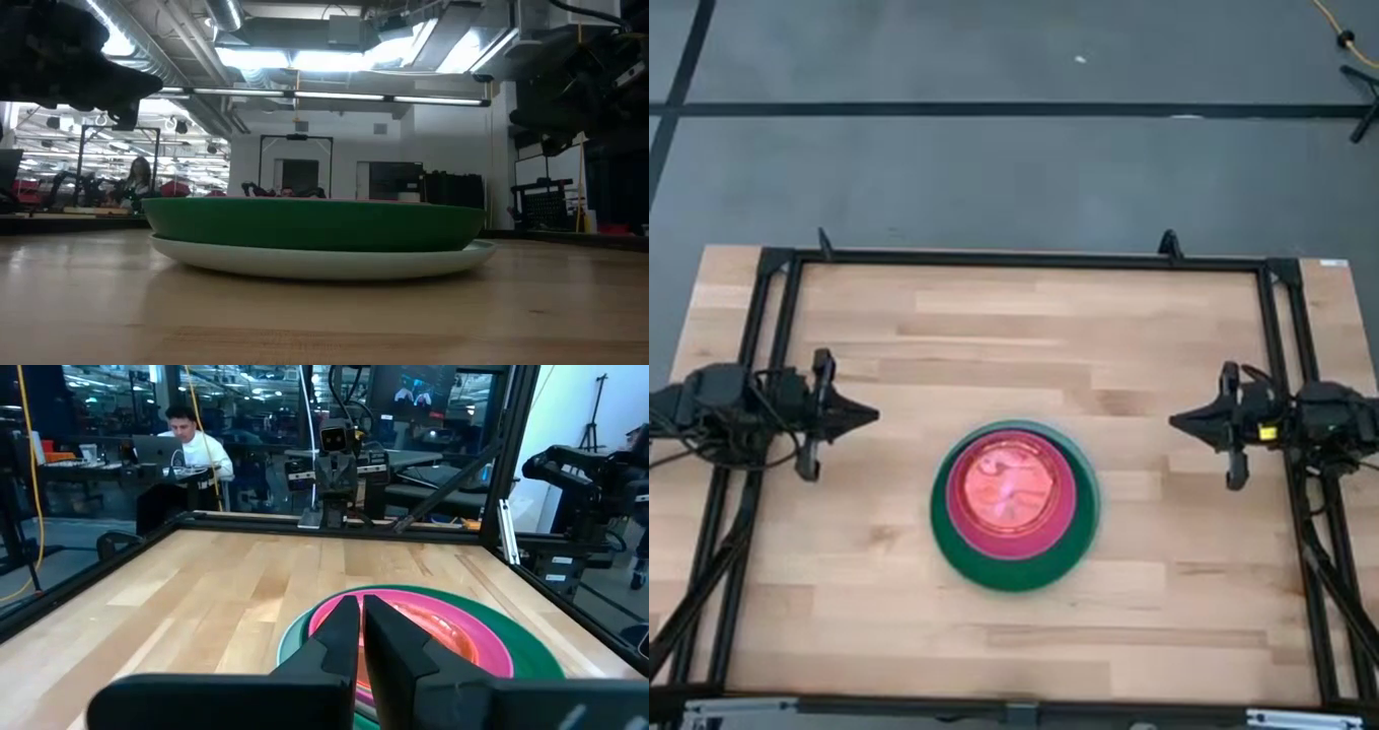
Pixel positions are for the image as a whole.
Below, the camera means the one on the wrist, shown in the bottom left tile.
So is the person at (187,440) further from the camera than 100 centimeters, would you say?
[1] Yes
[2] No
1
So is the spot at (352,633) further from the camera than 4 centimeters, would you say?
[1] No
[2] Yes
2
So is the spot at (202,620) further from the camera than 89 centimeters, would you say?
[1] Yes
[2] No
2
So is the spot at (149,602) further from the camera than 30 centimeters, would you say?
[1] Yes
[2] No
1
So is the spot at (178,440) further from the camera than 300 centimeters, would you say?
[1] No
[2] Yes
1
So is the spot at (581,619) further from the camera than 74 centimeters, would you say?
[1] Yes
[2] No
2
